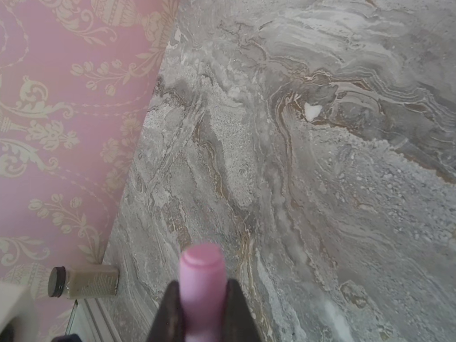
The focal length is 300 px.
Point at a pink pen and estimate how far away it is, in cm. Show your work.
Position in the image: (202, 260)
Edge pixels: (185, 321), (222, 321)
Size in the image = 222 - 185 = 37 px
Actual size: about 1.0 cm
Distance = focal length * actual size / size in the image = 300 * 1.0 / 37 = 8.1 cm
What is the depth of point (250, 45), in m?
0.415
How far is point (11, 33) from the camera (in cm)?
52.5
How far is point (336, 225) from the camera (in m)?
0.267
